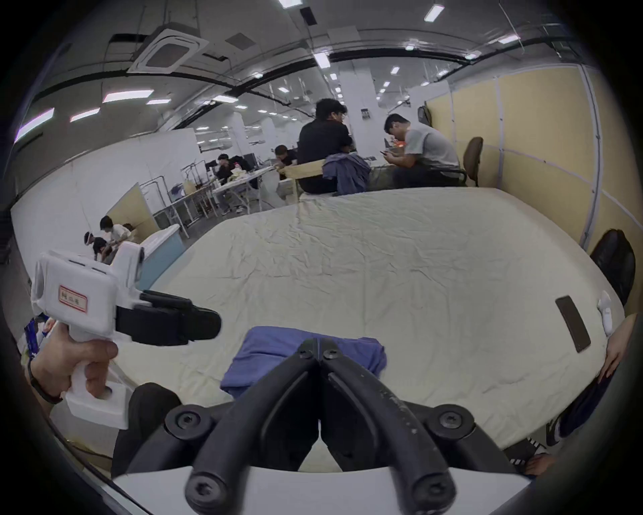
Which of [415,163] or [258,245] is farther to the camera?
[415,163]

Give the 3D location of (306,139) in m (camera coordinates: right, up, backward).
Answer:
(-0.108, 0.844, -1.185)

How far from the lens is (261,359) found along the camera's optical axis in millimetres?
327

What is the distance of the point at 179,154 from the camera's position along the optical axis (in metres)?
4.181

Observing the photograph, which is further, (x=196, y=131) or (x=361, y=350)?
(x=196, y=131)

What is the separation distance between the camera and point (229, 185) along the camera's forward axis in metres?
1.512

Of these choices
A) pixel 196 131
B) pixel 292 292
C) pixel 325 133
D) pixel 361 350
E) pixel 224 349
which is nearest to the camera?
pixel 361 350

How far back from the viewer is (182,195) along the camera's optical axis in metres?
3.376

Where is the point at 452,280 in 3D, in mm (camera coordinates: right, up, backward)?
(315, -54, -388)

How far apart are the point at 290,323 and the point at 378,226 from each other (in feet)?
1.555

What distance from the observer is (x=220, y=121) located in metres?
5.342

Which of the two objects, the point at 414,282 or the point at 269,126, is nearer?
the point at 414,282

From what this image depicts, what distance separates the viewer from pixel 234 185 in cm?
149.0

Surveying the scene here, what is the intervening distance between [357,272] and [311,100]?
7740mm

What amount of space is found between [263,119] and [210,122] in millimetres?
2101

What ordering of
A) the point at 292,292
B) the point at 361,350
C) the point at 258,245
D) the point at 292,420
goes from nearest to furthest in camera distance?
the point at 292,420, the point at 361,350, the point at 292,292, the point at 258,245

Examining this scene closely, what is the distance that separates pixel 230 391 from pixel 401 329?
1.099 ft

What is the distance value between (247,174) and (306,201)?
0.859 metres

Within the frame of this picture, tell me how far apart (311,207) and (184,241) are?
128.66 inches

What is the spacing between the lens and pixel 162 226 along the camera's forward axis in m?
3.383

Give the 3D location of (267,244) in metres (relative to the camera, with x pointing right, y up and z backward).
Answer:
(-0.224, 0.056, -0.760)

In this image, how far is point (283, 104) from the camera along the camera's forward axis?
5.656 metres

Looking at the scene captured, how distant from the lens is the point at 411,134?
3.777 ft
